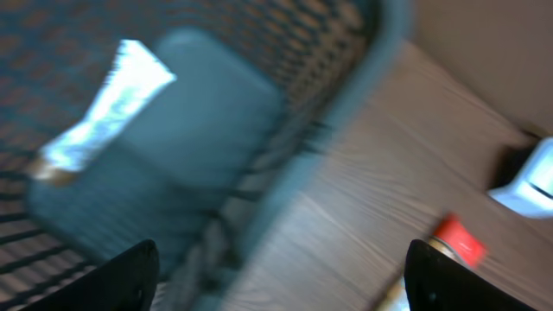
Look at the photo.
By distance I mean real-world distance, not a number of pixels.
(1) From the spot at <145, 174>, how far is the spot at <19, 27>?
Solution: about 21.3 cm
(2) How far does the camera sit from the spot at <440, 102>?
Solution: about 54.8 cm
(3) The spot at <506, 96> vs the spot at <19, 27>: how much deeper into the scene is the first?
Solution: about 28.8 cm
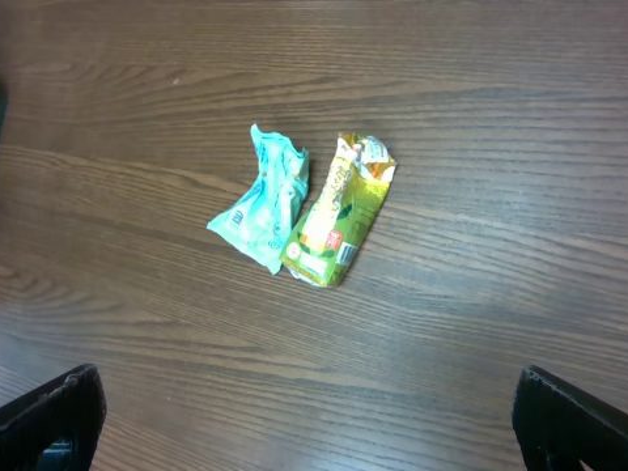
(4) From the spot at <247, 346>, how far is the spot at <474, 113>?
Solution: about 31.1 cm
(5) How far does the camera sit from the spot at <474, 113>?
Solution: about 38.5 cm
